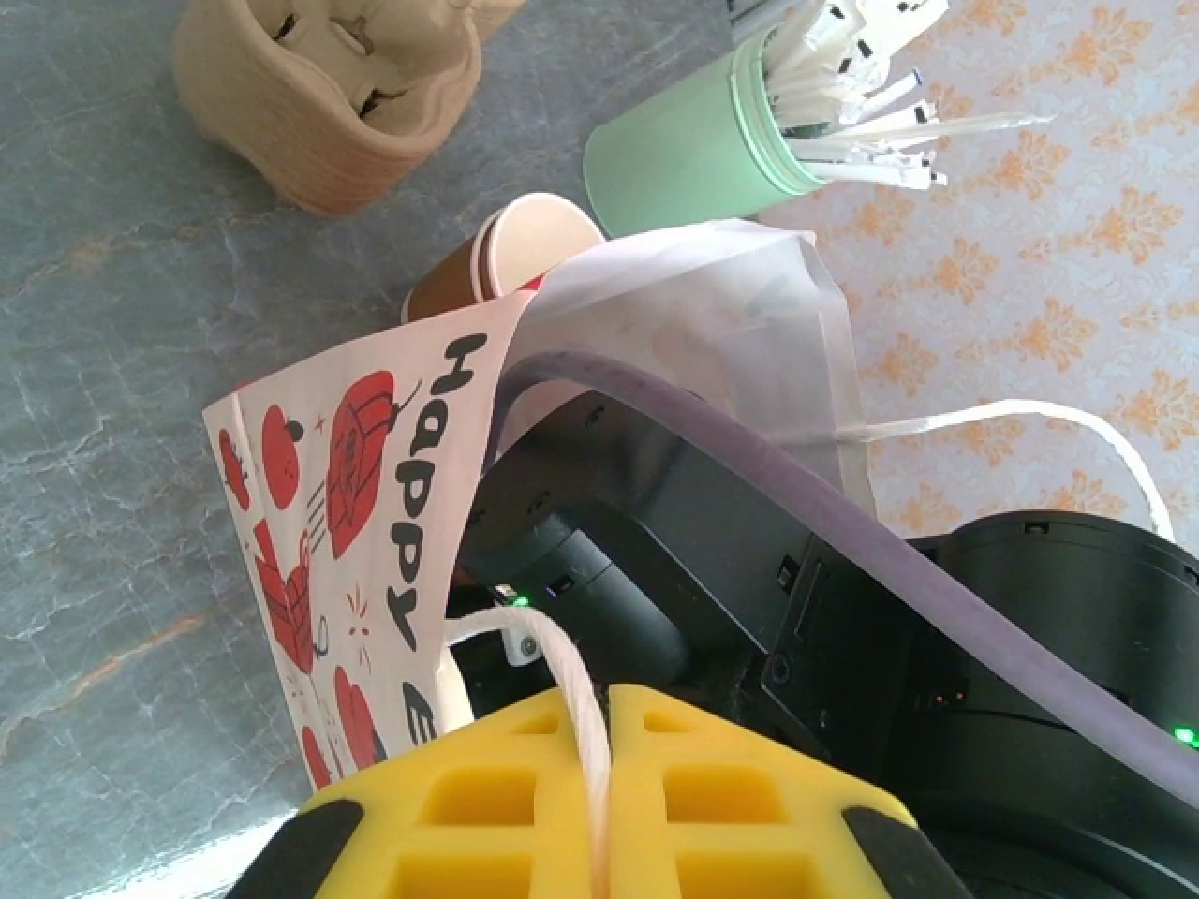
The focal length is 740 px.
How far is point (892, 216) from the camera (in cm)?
68.5
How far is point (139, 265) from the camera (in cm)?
33.4
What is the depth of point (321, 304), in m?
0.39
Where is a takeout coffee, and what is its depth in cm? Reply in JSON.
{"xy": [510, 253], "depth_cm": 35.7}
